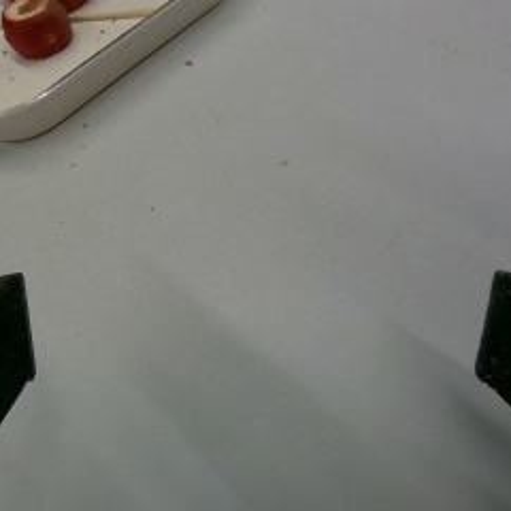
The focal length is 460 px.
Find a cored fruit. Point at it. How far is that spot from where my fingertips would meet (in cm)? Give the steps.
Where the fingertips would meet: at (246, 282), depth: about 11.2 cm
Cored fruit: at (37, 26), depth: about 19.6 cm
Ahead = object depth - fingertip depth = 19.6 - 11.2 = 8.4 cm
Right of the fingertips: about -8.3 cm
Down from the fingertips: about -10.4 cm
Distance = sqrt(ahead^2 + right^2 + down^2) = sqrt(8.4^2 + (-8.3)^2 + (-10.4)^2) = 15.7 cm
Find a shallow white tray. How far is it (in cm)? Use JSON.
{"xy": [5, 94], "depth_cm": 19.9}
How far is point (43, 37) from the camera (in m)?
0.20
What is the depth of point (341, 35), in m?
0.18
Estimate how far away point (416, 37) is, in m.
0.17
